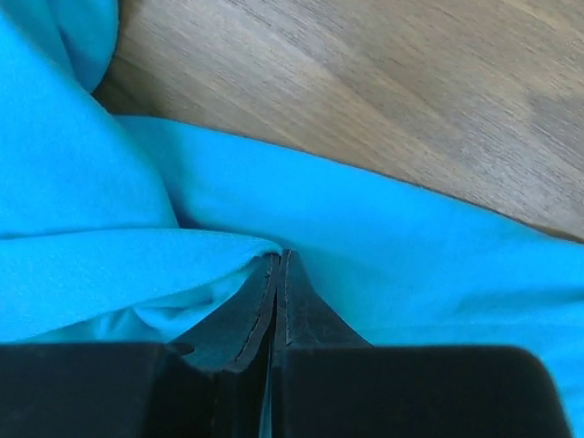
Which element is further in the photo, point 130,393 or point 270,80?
point 270,80

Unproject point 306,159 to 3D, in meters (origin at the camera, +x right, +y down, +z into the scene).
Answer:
(0.005, -0.021, 0.161)

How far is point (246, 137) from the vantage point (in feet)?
0.54

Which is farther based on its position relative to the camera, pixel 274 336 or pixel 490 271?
pixel 490 271

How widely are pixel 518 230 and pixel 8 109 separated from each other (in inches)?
6.55

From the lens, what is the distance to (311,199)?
0.16 m

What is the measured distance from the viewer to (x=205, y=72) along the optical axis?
0.527 feet

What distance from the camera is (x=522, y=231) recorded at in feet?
0.51

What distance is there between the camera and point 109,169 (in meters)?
0.14

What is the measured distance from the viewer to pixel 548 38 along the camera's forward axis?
143 mm

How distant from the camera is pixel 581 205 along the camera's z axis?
6.16 inches

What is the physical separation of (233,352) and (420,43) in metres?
0.12

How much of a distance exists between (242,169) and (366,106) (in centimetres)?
4.9

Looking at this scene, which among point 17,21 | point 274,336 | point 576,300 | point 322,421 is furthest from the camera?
point 576,300

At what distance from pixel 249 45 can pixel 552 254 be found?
125 millimetres

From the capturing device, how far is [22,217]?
0.14 m

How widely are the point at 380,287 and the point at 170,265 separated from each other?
73 mm

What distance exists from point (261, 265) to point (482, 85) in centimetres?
9.5

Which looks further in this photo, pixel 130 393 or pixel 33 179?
pixel 33 179

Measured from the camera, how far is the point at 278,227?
0.16 meters

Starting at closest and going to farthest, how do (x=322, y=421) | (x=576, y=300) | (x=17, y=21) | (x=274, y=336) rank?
1. (x=322, y=421)
2. (x=274, y=336)
3. (x=17, y=21)
4. (x=576, y=300)

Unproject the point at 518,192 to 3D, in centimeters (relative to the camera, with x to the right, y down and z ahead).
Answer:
(7.9, -0.9, 15.8)

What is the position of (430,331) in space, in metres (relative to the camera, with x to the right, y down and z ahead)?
(0.050, 0.040, 0.164)
